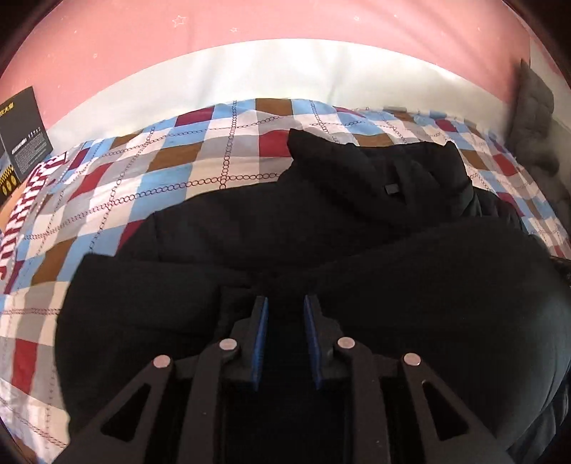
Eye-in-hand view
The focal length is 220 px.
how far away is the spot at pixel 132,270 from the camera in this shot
about 112mm
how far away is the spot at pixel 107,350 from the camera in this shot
about 86mm
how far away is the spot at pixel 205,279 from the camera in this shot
about 125mm
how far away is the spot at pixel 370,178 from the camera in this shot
about 151mm
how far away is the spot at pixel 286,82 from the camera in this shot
about 369mm
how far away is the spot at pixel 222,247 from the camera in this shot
about 137mm
